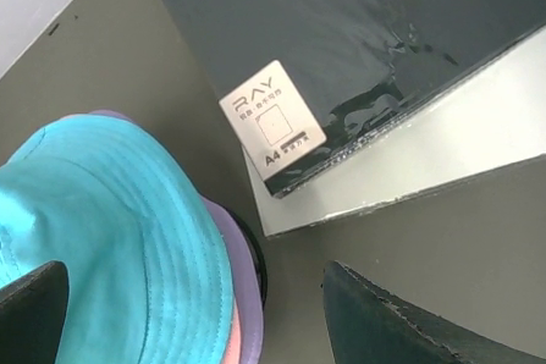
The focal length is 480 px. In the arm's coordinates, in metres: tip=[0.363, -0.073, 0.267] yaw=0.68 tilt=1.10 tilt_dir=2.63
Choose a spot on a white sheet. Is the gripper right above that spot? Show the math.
White sheet: pixel (500, 116)
Where the gripper would land: (395, 262)
Offset right in the picture ≈ 0.072 m
Offset up in the picture ≈ 0.097 m
Picture right, in the arm's axes = (cos(yaw), sin(yaw)) = (cos(0.68), sin(0.68)) = (0.778, 0.629)
Picture up, in the arm's axes = (-sin(yaw), cos(yaw)) = (-0.629, 0.778)
Move = offset right · picture right + offset up · picture up = 0.072 · (0.778, 0.629) + 0.097 · (-0.629, 0.778) = (-0.005, 0.121) m
Goal = tip + move = (0.363, -0.073) + (-0.005, 0.121) = (0.358, 0.048) m
Distance to move = √((-0.005)² + 0.121²) = 0.121 m
Lined up (within 0.02 m)? 0.121 ≥ 0.02, so no
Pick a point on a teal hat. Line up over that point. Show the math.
Teal hat: pixel (103, 257)
Where the gripper would land: (395, 262)
Offset right in the picture ≈ -0.108 m
Offset up in the picture ≈ 0.002 m
Picture right, in the arm's axes = (cos(yaw), sin(yaw)) = (cos(0.68), sin(0.68)) = (0.778, 0.629)
Picture up, in the arm's axes = (-sin(yaw), cos(yaw)) = (-0.629, 0.778)
Move = offset right · picture right + offset up · picture up = -0.108 · (0.778, 0.629) + 0.002 · (-0.629, 0.778) = (-0.085, -0.066) m
Goal = tip + move = (0.363, -0.073) + (-0.085, -0.066) = (0.278, -0.139) m
Distance to move = √((-0.085)² + (-0.066)²) = 0.108 m
Already lined up (within 0.02 m)? 0.108 ≥ 0.02, so no
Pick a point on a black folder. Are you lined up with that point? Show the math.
Black folder: pixel (353, 18)
Where the gripper would land: (395, 262)
Offset right in the picture ≈ -0.017 m
Offset up in the picture ≈ 0.181 m
Picture right, in the arm's axes = (cos(yaw), sin(yaw)) = (cos(0.68), sin(0.68)) = (0.778, 0.629)
Picture up, in the arm's axes = (-sin(yaw), cos(yaw)) = (-0.629, 0.778)
Move = offset right · picture right + offset up · picture up = -0.017 · (0.778, 0.629) + 0.181 · (-0.629, 0.778) = (-0.127, 0.130) m
Goal = tip + move = (0.363, -0.073) + (-0.127, 0.130) = (0.236, 0.057) m
Distance to move = √((-0.127)² + 0.130²) = 0.182 m
Lined up (within 0.02 m)? 0.182 ≥ 0.02, so no
